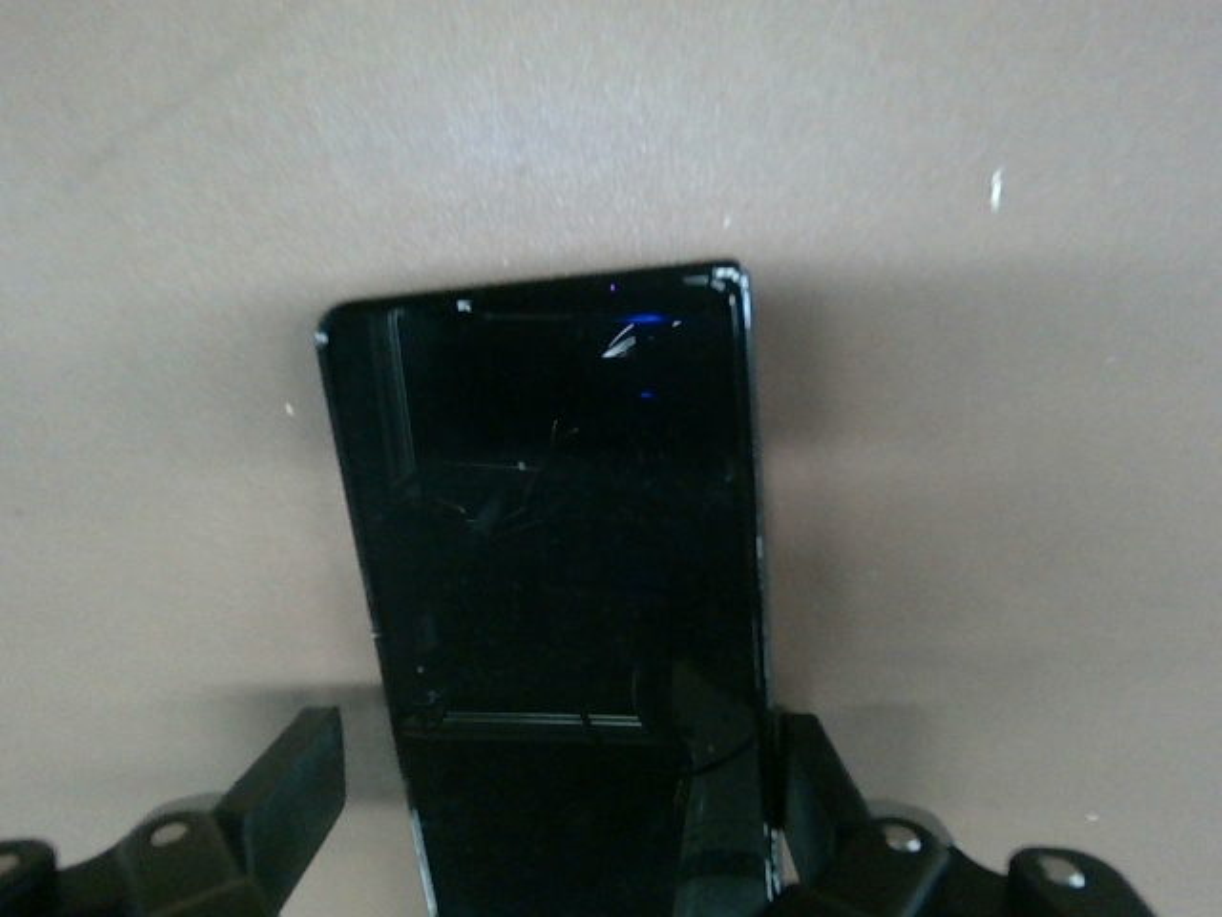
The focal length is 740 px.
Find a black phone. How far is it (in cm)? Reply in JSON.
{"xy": [545, 440], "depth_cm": 12.0}
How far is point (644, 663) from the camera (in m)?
0.130
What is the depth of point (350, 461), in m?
0.124
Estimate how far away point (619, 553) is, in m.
0.125
